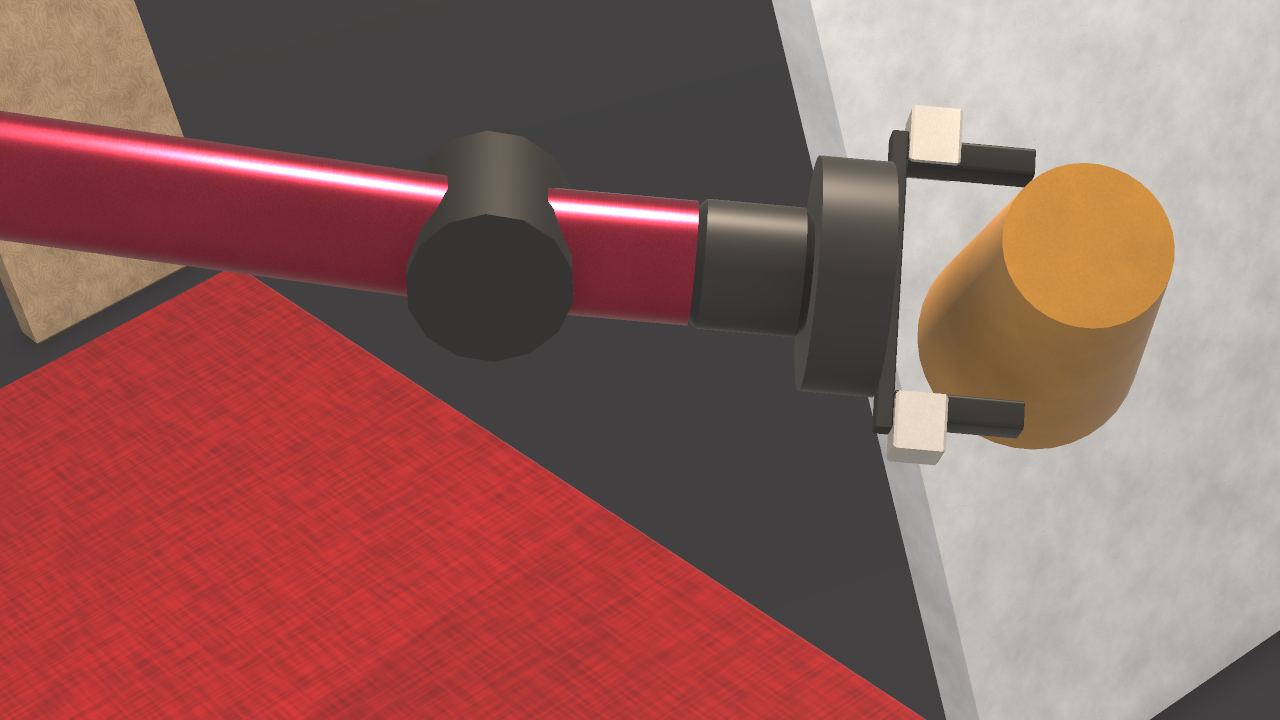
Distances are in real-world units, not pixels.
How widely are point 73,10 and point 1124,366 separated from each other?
2921 mm

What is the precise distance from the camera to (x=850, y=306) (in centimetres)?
99.3

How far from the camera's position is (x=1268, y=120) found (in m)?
2.566

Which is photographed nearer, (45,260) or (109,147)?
(109,147)

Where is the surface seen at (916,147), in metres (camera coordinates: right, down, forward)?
(0.096, -0.074, 1.036)

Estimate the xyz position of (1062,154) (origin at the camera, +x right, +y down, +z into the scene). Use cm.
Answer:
(34.6, -16.8, 244.3)

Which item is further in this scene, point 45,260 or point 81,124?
point 45,260

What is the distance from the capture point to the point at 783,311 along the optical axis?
101.4 cm

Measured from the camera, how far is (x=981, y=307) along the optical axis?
3.308 feet

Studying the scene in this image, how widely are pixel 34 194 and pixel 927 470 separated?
1560mm

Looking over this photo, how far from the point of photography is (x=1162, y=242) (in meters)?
0.981

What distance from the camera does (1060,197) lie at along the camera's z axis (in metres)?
0.984

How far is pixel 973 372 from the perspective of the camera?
1.041m

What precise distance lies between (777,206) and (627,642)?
0.522 m

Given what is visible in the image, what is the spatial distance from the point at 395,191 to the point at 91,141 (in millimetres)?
102

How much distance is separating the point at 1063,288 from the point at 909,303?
56.29 inches

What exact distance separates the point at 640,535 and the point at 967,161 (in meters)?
0.582

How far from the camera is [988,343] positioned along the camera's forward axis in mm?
1017

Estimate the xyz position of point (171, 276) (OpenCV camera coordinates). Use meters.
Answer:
(-0.624, -0.111, 3.972)

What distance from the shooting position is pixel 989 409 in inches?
39.92
